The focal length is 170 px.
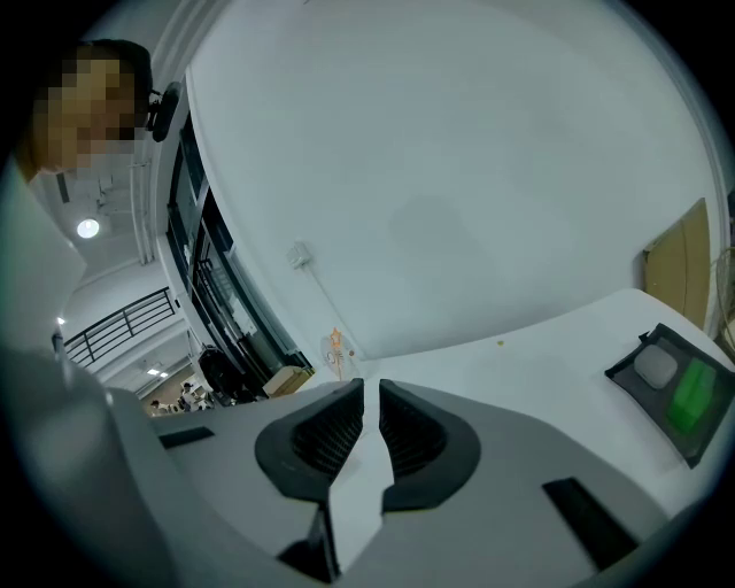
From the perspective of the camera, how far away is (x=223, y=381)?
7.141ft

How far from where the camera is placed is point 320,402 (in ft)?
0.246

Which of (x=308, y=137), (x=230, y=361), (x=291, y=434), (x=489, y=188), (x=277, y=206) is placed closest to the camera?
(x=291, y=434)

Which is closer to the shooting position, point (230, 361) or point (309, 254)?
point (309, 254)

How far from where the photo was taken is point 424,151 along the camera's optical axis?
0.368m

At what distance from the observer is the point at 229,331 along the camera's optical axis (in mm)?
2197

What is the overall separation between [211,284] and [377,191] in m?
2.748

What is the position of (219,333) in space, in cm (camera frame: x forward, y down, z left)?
(245.8, 68.9, 265.7)

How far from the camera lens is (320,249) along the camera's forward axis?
61.4 centimetres

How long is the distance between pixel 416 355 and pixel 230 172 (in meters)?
1.237

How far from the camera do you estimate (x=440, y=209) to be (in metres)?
0.414

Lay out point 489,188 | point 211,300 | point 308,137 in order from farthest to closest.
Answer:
point 211,300 → point 308,137 → point 489,188

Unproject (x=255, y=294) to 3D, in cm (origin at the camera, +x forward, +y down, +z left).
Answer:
(162.6, -0.1, 120.5)

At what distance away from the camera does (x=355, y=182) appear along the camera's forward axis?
0.473 m

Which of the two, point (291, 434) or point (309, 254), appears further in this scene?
point (309, 254)

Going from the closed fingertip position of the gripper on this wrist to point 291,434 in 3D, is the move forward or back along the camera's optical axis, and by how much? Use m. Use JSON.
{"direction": "back", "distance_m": 0.057}

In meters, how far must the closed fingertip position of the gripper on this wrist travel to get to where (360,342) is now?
0.618

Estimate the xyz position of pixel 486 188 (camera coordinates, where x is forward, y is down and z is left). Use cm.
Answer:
(34.7, -26.5, -29.0)

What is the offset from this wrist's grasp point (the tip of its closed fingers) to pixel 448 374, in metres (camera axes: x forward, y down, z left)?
(0.242, 0.127, -0.181)

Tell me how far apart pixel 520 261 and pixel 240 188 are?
3.865 ft

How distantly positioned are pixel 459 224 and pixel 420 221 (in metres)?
0.105

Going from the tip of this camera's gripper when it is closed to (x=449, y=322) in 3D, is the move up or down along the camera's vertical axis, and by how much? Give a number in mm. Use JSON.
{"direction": "down", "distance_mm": 33}

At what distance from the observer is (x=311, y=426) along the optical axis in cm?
6.0

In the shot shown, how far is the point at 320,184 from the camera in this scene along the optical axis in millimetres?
517

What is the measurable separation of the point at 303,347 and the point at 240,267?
1.364 metres

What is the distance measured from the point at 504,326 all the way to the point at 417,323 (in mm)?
275

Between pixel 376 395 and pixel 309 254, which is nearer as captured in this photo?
pixel 376 395
